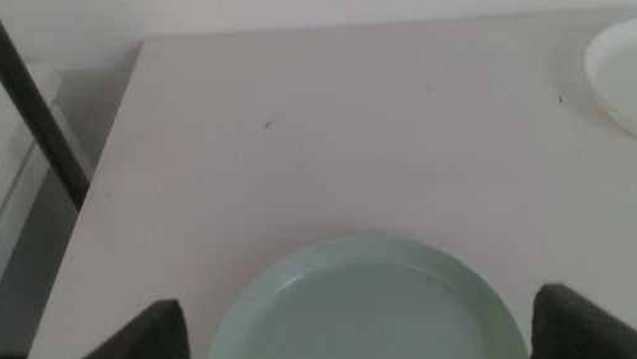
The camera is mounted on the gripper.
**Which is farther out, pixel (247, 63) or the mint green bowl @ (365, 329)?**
pixel (247, 63)

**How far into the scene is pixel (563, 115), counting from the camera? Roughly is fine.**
0.50 m

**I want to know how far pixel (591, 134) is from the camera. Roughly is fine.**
0.48 m

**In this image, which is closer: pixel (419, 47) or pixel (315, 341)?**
pixel (315, 341)

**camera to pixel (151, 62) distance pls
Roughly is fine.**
0.61 m

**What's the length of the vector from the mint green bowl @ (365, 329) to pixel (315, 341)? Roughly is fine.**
0.03 m

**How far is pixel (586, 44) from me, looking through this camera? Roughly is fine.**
0.56 m

